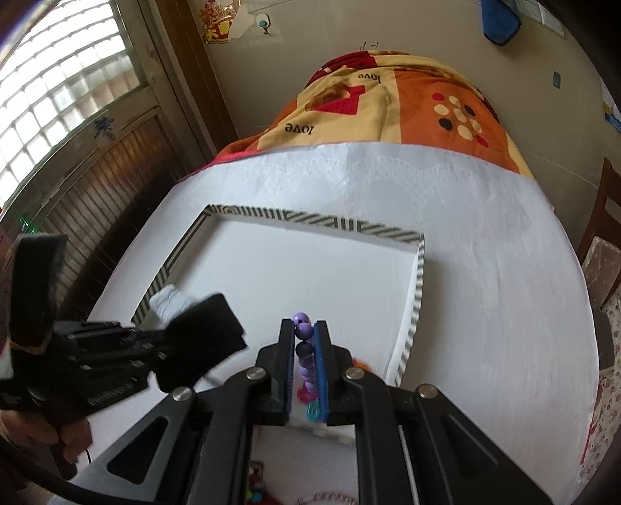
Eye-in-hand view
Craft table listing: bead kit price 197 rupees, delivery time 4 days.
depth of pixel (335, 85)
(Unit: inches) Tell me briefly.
16.3 inches.
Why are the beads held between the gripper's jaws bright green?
They aren't green; they're purple.
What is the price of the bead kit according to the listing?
The bead kit is priced at 197 rupees.
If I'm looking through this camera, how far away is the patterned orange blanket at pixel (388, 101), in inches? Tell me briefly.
14.0 inches or so.
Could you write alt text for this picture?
A black gripper holds a string of beads over a white tray with a striped rim on a cloth-covered table.
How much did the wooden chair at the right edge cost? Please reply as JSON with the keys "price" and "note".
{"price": null, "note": "The photo doesn't show what the chair cost."}
